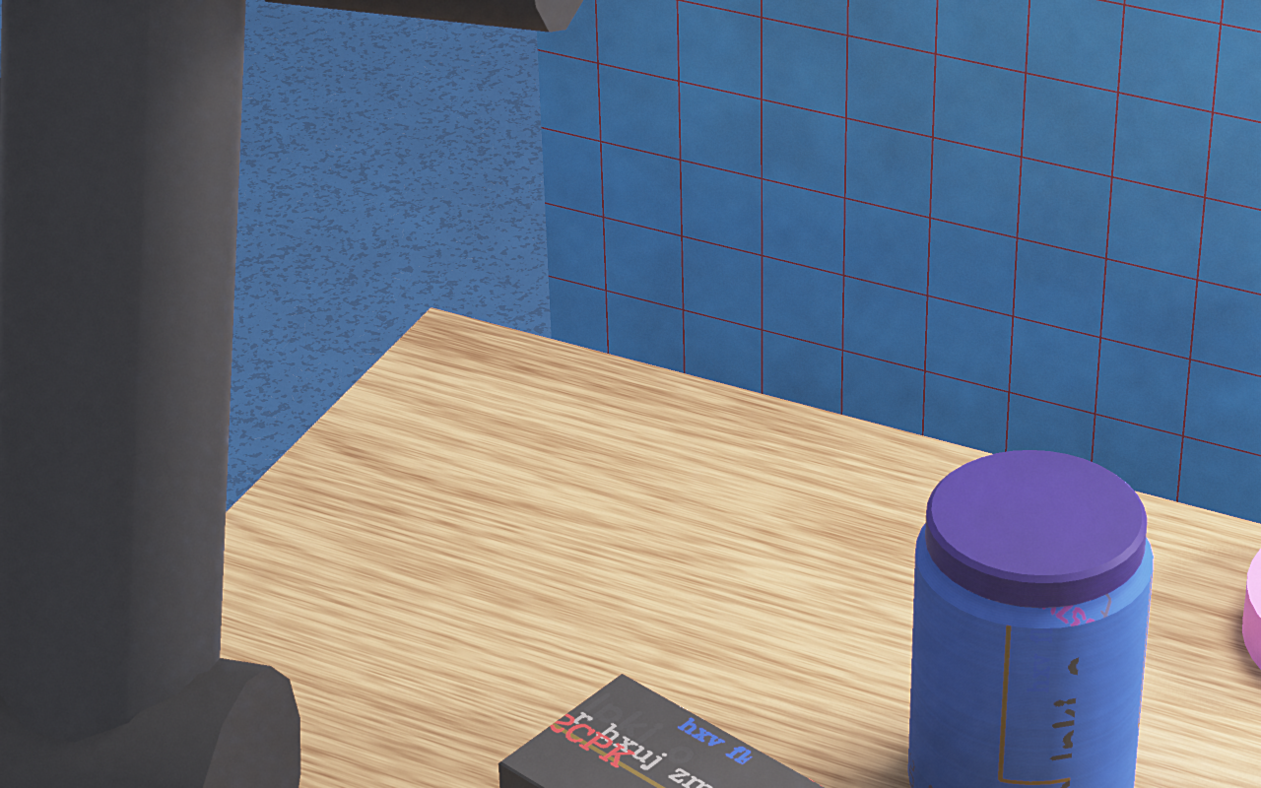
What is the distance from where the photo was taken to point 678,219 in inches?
63.56

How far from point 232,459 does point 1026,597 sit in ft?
5.56

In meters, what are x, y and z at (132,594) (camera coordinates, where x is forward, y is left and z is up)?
(0.969, 0.154, -0.062)

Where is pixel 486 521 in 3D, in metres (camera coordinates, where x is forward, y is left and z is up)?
(1.389, 0.064, -0.056)

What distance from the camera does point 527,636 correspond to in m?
1.32

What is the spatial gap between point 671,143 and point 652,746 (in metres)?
0.51

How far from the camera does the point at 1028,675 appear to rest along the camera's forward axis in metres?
1.15

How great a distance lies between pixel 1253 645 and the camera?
1.29 m

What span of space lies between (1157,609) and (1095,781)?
0.16 m

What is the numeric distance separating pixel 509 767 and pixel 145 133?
12.52 inches

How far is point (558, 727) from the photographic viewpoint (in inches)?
45.81

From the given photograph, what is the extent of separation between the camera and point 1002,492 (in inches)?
46.10

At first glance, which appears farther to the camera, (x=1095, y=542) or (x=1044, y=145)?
(x=1044, y=145)

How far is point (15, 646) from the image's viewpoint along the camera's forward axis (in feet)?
3.22

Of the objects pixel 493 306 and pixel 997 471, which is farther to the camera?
pixel 493 306

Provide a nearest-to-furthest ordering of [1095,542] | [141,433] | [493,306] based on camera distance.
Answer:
[141,433], [1095,542], [493,306]

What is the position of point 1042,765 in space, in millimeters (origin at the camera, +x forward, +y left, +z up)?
(1174, -154, -139)

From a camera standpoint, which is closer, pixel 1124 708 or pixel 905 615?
pixel 1124 708

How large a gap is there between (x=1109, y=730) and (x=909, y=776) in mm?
91

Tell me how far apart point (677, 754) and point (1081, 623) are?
0.506ft

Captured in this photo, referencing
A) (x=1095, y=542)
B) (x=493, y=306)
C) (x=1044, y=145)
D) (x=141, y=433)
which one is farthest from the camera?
(x=493, y=306)

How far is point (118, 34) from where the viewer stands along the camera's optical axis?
0.92 metres

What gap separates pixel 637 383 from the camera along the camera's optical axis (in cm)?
147.5
